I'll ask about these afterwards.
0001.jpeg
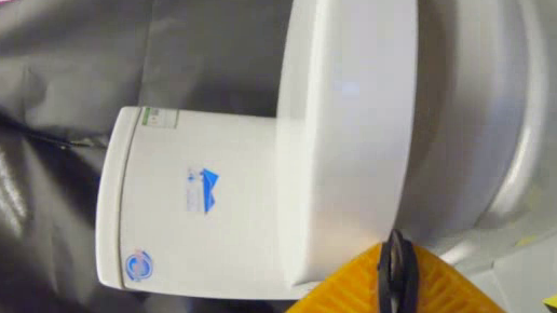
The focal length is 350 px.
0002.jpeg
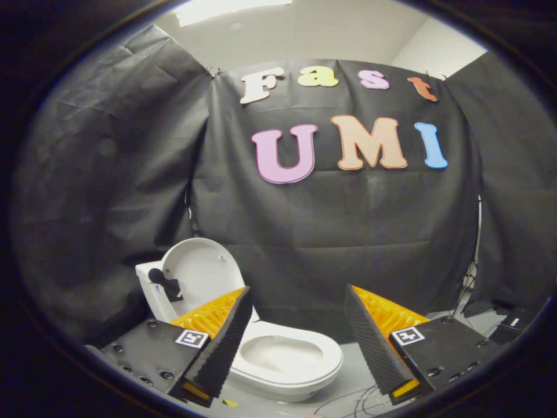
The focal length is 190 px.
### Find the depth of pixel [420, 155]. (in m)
0.716

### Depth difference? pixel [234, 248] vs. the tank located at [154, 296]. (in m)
0.487

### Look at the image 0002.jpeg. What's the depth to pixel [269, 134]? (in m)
0.862

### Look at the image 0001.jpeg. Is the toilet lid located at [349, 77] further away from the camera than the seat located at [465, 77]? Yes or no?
No

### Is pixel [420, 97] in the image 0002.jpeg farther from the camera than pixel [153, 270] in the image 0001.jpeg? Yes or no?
Yes

